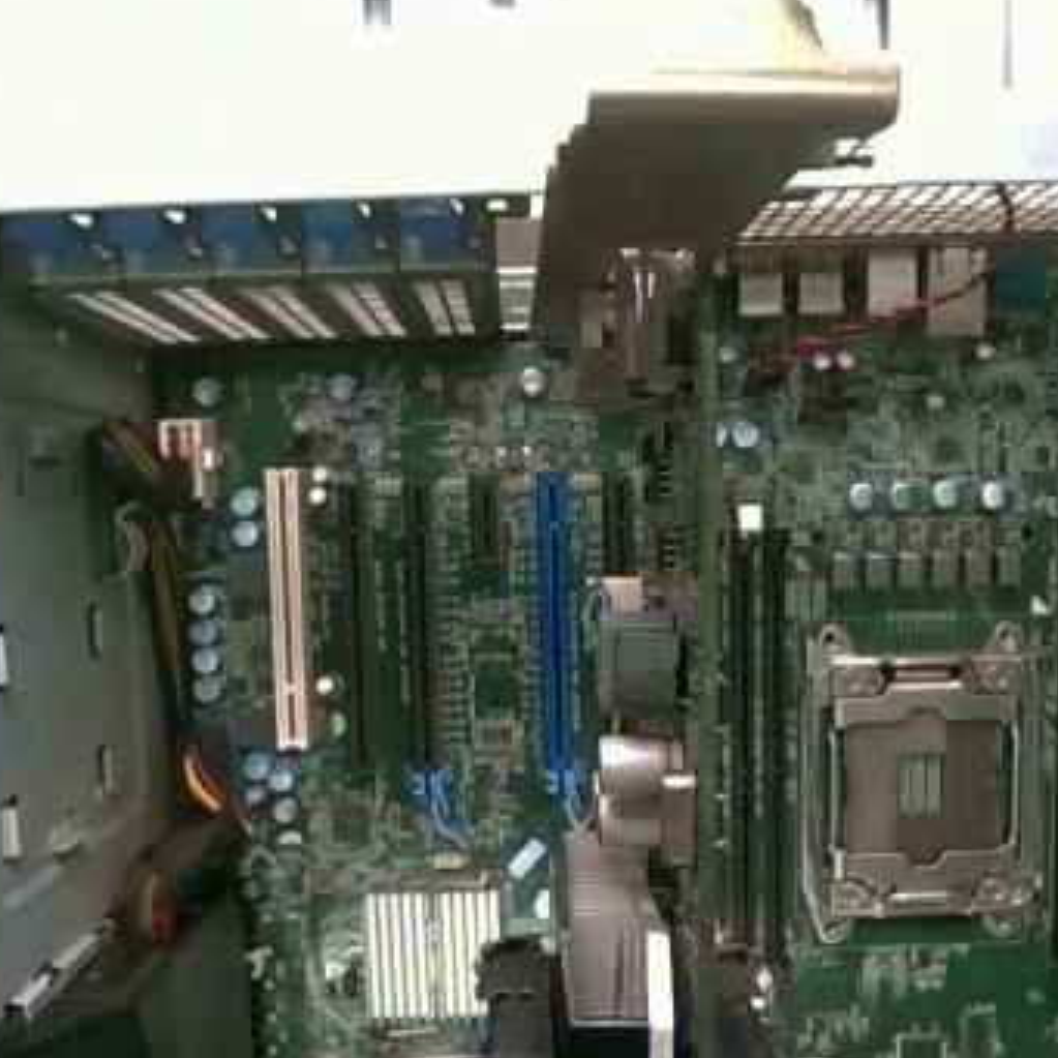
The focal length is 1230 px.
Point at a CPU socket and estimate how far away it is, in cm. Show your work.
Pixel: (910, 777)
Edges: (908, 655), (921, 912)
Apparent size = √((921 − 908)² + (912 − 655)²) = 257 px
Real size ≈ 8.3 cm
Distance = focal length × real size / apparent size = 1230 × 8.3 / 257 = 39.7 cm
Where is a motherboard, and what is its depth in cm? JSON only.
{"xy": [457, 591], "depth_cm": 38.2}
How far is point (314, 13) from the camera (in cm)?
38.5
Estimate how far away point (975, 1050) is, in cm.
39.8
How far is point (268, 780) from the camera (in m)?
0.383
